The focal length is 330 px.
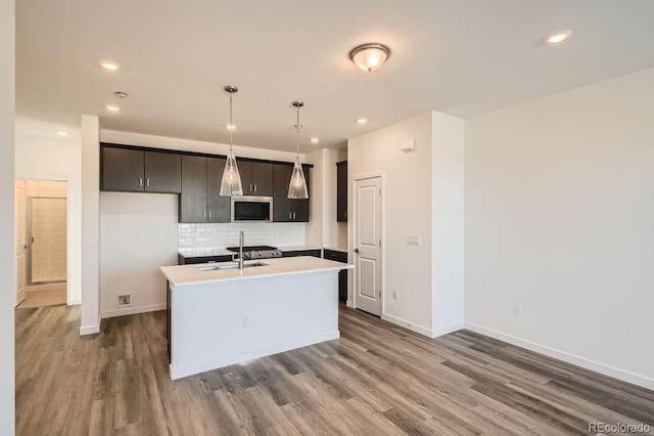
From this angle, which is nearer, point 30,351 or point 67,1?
point 67,1

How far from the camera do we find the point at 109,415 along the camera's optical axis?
7.96ft

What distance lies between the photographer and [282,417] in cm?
242

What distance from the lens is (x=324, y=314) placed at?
154 inches

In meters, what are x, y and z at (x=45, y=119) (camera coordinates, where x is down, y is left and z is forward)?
(-1.28, 3.66, 4.25)

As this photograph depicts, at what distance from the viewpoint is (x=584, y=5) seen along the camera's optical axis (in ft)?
6.44

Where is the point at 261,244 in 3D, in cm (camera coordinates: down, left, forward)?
(49, 123, 609)

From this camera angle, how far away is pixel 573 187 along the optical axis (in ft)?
10.7

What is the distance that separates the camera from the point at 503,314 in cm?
386

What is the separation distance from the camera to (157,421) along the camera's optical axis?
235cm

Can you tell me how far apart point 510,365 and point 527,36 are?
291cm

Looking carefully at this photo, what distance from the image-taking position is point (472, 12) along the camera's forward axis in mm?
2033

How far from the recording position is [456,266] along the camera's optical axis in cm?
422

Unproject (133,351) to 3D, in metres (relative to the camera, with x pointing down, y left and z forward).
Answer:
(1.46, 2.12, 3.57)

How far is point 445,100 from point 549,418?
300 cm

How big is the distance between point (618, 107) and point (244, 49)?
10.9 feet

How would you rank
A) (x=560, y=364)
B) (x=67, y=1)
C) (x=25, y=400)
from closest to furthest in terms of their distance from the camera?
(x=67, y=1) → (x=25, y=400) → (x=560, y=364)

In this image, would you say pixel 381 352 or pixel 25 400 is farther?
pixel 381 352

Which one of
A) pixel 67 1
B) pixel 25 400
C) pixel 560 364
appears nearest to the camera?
pixel 67 1

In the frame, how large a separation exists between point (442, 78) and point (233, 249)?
159 inches

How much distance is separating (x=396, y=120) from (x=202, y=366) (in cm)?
364

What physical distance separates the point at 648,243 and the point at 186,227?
570cm

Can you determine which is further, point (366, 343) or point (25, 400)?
point (366, 343)
